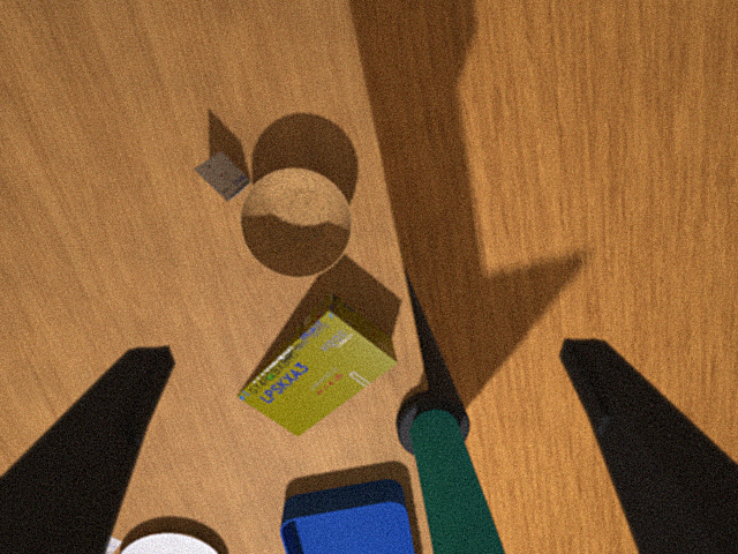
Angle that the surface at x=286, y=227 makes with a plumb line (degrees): 89°
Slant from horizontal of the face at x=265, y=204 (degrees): 48°
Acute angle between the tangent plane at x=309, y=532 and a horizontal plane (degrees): 0°
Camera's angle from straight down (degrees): 19°
